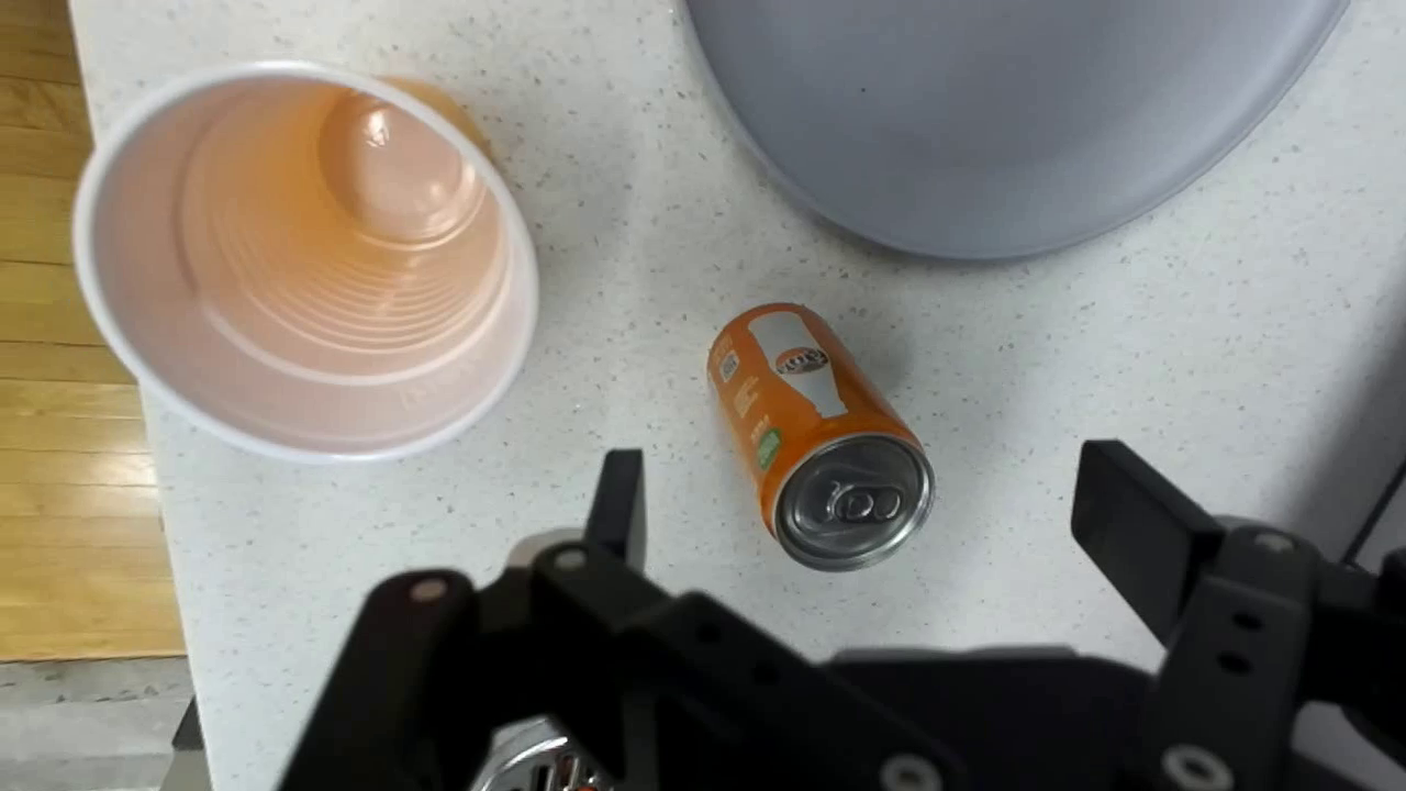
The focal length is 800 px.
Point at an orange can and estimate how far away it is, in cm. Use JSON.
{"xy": [813, 429], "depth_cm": 24.8}
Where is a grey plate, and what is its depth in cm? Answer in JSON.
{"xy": [1022, 121], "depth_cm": 31.1}
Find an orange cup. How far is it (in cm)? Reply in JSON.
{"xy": [308, 275], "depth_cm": 24.1}
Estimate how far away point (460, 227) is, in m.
0.288
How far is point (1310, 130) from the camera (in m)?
0.342
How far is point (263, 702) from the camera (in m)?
0.376
